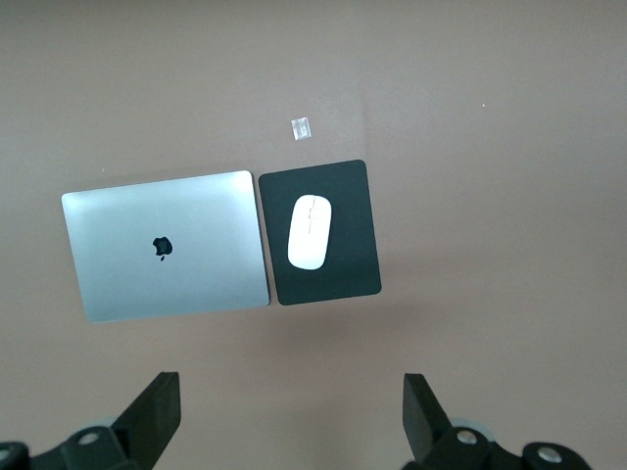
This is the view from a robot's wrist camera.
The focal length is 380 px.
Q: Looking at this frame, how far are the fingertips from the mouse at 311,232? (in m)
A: 0.412 m
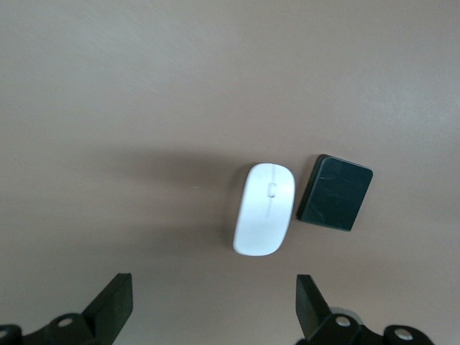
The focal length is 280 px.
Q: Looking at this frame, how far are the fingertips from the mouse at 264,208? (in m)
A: 0.157 m
